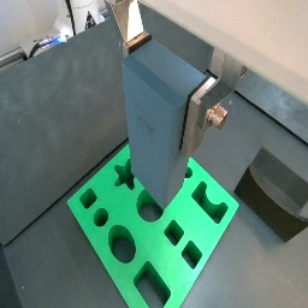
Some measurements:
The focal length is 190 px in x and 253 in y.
depth from camera for the surface at (93, 195) Answer: 37.5cm
depth from camera for the surface at (158, 128) Answer: 13.2cm
depth from camera for the green board seen at (84, 205) Answer: 37.1cm
depth from camera for the surface at (185, 178) Answer: 37.4cm
depth from camera for the surface at (255, 272) Answer: 34.3cm
